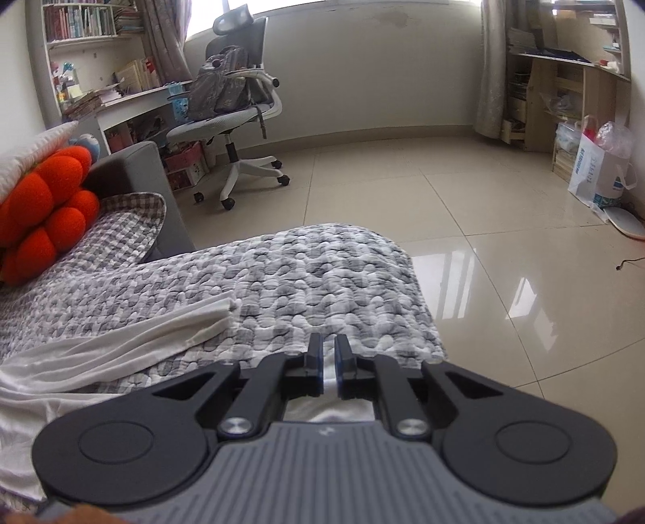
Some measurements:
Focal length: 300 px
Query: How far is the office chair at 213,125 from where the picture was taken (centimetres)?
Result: 118.3
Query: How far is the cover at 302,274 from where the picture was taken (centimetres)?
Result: 30.4
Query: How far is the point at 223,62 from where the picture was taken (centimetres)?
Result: 120.1
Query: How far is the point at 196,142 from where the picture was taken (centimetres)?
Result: 180.7
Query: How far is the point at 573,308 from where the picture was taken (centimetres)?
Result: 62.3
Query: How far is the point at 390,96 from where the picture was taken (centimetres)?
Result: 177.1
